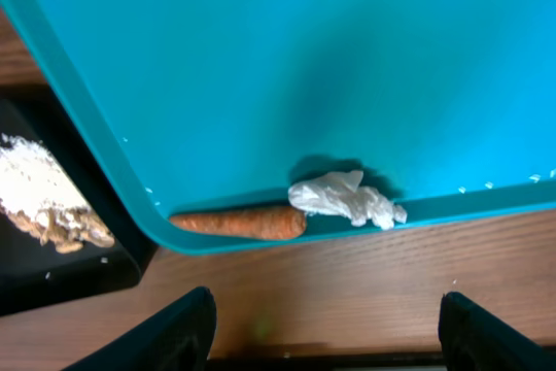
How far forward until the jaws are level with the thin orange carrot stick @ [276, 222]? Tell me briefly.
Approximately 15.0 centimetres.

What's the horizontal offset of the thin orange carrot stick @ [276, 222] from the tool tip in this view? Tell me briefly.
Something like 4.0 centimetres to the left.

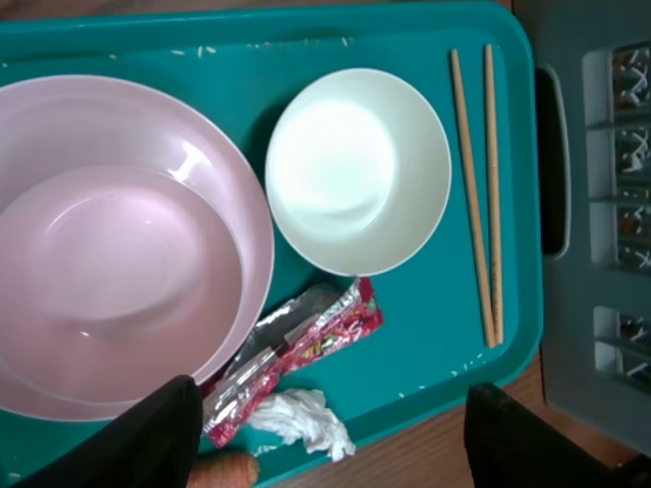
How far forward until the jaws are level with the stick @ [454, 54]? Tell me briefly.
Approximately 27.5 centimetres.

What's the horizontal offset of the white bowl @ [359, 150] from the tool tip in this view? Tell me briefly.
Something like 1.6 centimetres to the right.

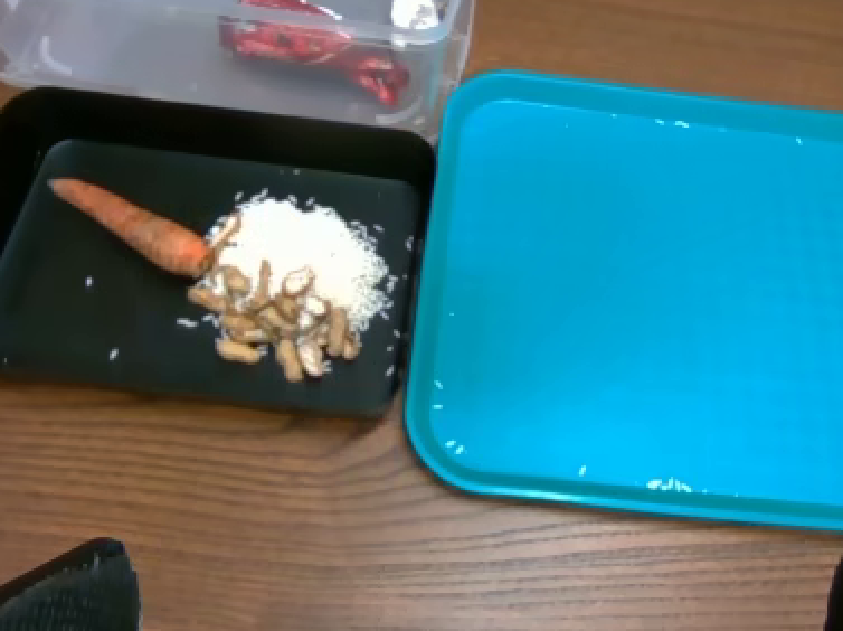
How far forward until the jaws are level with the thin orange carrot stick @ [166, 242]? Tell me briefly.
Approximately 32.9 centimetres.

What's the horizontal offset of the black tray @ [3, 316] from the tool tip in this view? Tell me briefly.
Something like 28.1 centimetres to the left.

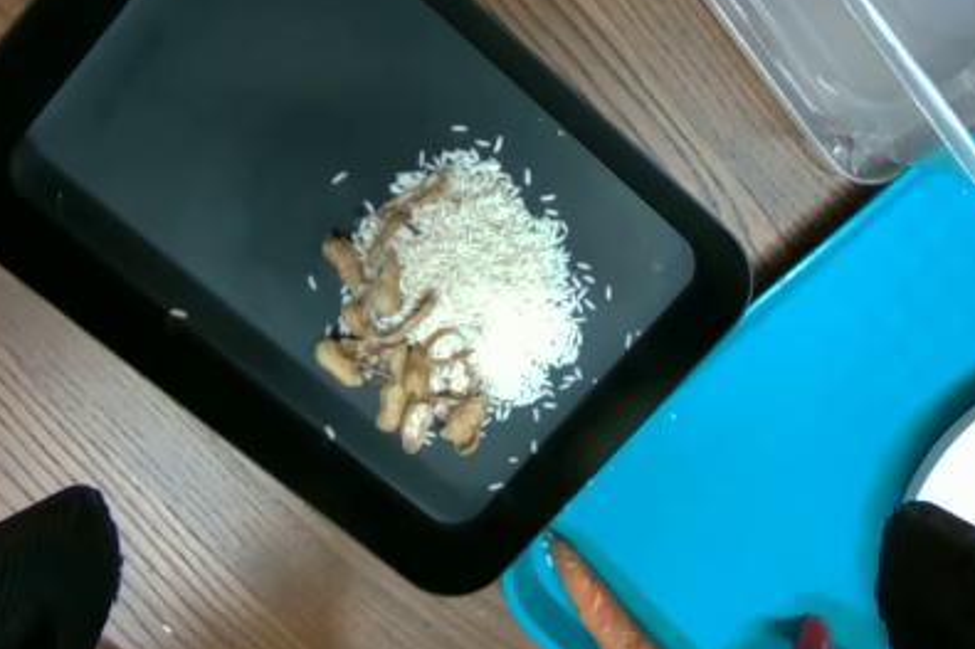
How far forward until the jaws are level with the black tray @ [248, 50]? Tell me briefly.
Approximately 25.1 centimetres.

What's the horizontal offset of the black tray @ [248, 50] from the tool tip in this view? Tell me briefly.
Something like 10.1 centimetres to the left.

